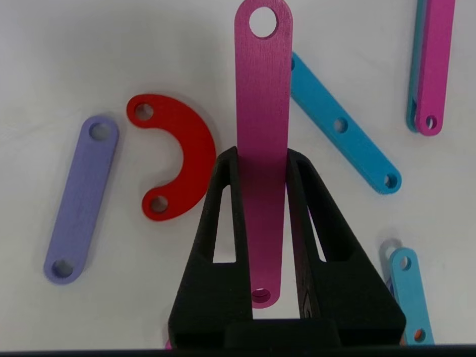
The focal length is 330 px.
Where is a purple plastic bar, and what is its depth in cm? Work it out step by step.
Location: (88, 172)
Opposite edges: (59, 284), (104, 116)
Size in the image = √((104 - 59)² + (284 - 116)²) = 174 px
Actual size ≈ 8.8 cm
Depth = focal length · actual size / size in the image = 330 · 8.8 / 174 = 16.7 cm
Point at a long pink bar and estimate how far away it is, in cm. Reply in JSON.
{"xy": [263, 53], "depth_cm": 10.4}
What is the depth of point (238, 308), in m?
0.069
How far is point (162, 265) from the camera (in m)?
0.182
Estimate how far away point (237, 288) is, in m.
0.074
